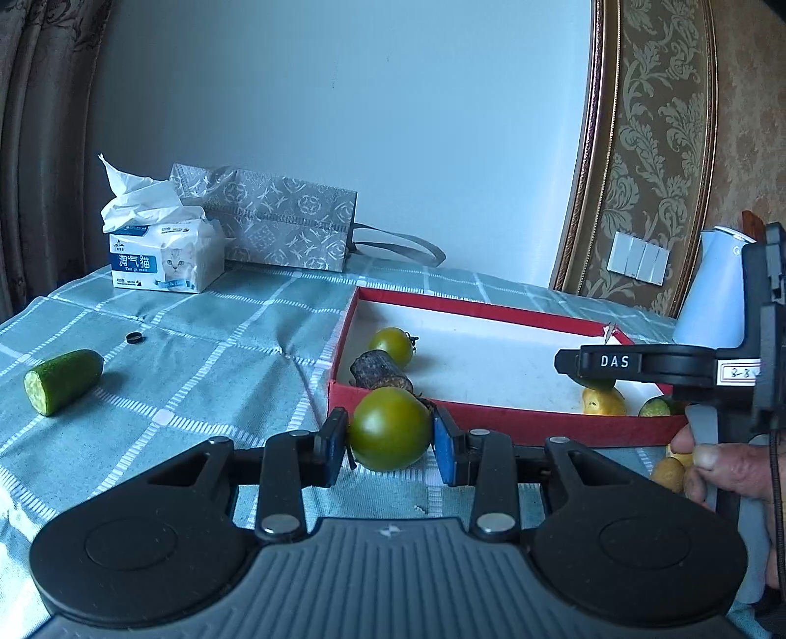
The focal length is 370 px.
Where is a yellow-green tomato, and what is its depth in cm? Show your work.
Position in the image: (391, 426)
Endpoints: (361, 464), (415, 398)
Size in the image = sqrt((415 - 361)^2 + (464 - 398)^2) = 85 px
Physical size ≈ 3.1 cm
Distance = focal length * physical size / size in the image = 370 * 3.1 / 85 = 13.5 cm
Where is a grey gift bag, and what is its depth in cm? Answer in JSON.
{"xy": [274, 220], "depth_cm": 48.7}
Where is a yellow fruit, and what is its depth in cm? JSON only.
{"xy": [599, 402], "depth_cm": 26.2}
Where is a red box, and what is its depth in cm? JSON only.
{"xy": [506, 387], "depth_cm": 30.5}
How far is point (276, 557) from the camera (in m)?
0.051
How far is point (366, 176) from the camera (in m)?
0.735
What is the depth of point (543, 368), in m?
0.345
